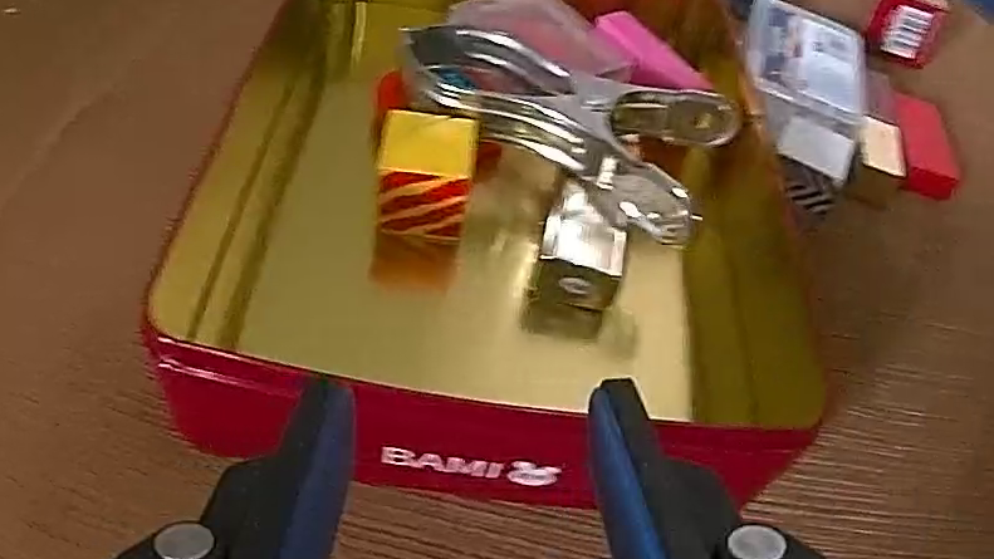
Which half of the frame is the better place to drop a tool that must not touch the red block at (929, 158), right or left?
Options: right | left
left
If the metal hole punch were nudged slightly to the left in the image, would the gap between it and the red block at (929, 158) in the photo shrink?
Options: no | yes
no
